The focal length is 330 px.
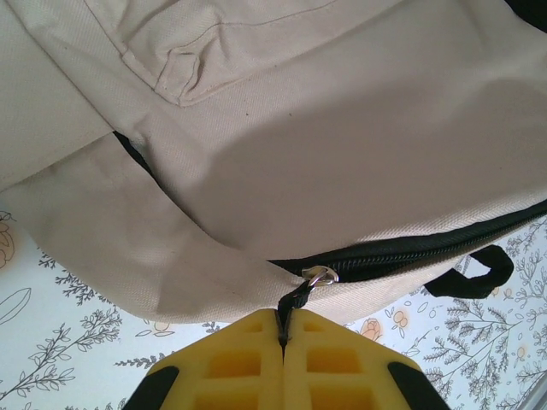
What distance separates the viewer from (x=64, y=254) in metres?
0.142

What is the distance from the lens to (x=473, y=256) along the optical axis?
0.247 metres

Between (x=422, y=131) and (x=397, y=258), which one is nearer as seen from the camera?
(x=397, y=258)

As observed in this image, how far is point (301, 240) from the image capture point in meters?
0.170

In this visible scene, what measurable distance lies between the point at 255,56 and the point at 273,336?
14.9cm

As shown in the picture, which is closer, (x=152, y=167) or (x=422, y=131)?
(x=152, y=167)

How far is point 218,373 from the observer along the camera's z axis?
0.233 feet

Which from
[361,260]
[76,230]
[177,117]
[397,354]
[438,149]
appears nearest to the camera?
[397,354]

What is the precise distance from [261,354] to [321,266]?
4.4 centimetres

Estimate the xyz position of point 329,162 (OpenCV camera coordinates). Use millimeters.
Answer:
(30, -24, 191)

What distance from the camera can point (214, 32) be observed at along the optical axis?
6.44 inches

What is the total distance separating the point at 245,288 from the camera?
12.0cm

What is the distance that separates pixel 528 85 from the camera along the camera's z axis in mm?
229

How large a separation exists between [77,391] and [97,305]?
0.138 feet

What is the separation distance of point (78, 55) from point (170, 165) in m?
0.063

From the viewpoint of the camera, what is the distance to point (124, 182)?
0.148 metres

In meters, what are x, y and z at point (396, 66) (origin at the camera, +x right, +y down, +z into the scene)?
(0.077, -0.090, 0.214)

